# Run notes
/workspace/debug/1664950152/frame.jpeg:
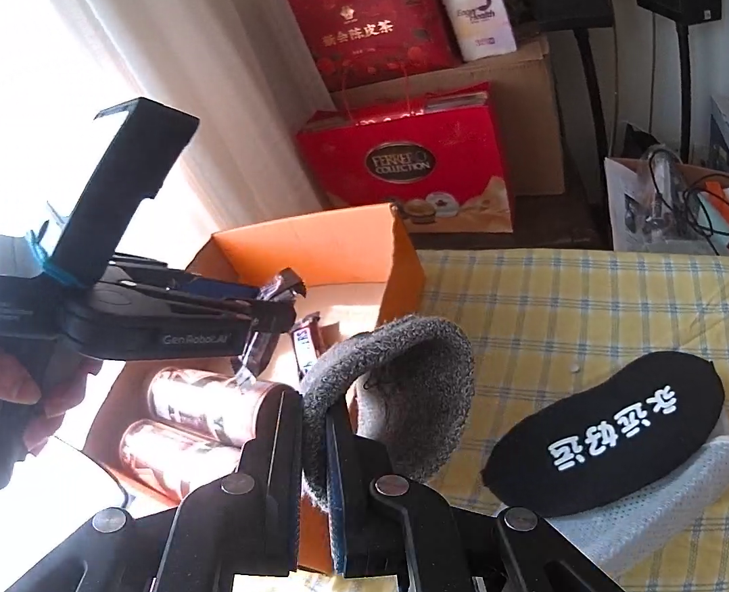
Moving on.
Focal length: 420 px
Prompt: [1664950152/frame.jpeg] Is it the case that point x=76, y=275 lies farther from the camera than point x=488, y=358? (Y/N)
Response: N

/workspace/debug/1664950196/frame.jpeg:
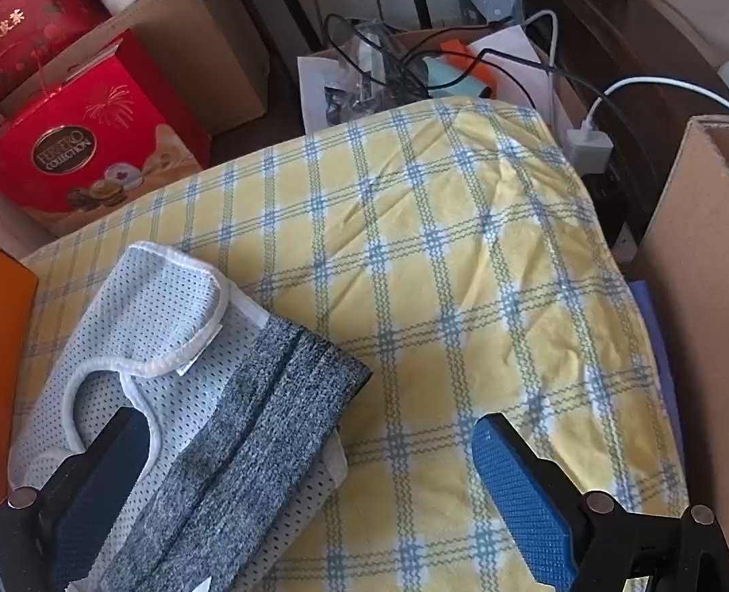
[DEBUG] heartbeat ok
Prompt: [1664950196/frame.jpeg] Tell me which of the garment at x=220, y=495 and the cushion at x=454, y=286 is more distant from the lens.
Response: the cushion

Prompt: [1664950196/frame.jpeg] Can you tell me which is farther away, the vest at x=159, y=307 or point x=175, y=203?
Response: point x=175, y=203

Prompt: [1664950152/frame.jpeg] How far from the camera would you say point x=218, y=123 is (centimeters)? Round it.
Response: 50 cm

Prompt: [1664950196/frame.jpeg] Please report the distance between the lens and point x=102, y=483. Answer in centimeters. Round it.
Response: 7 cm

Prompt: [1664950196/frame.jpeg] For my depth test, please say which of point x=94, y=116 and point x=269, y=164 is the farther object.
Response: point x=94, y=116

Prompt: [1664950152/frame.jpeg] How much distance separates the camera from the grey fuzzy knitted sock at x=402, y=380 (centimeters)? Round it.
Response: 14 cm

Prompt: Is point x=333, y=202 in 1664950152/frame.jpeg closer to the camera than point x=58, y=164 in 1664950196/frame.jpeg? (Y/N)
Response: N

